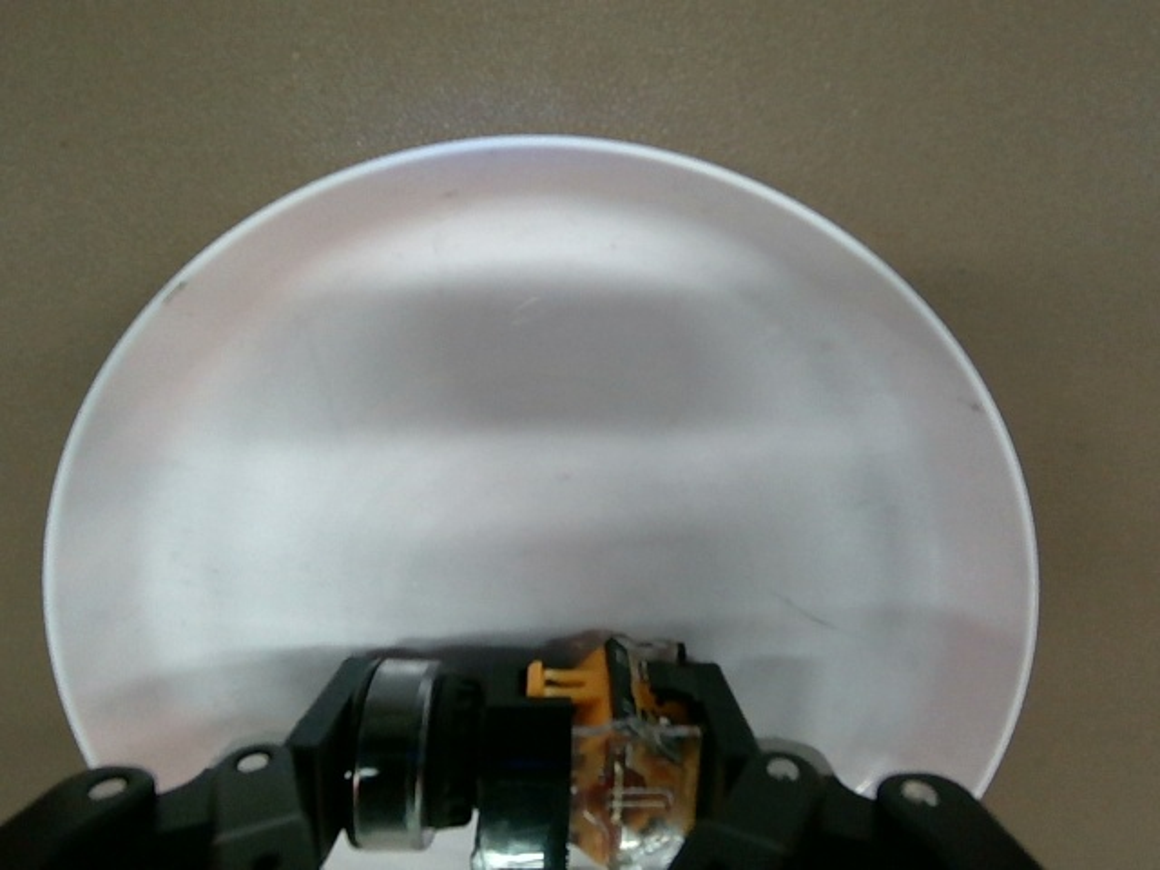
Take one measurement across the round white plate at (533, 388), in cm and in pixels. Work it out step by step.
True span ≈ 16.5 cm
Edge pixels: (64, 460), (1018, 466)
Span in the image = √((1018 − 64)² + (466 − 460)²) = 954 px
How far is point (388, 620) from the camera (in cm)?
15.0
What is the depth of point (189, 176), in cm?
12.8
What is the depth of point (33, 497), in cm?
14.4
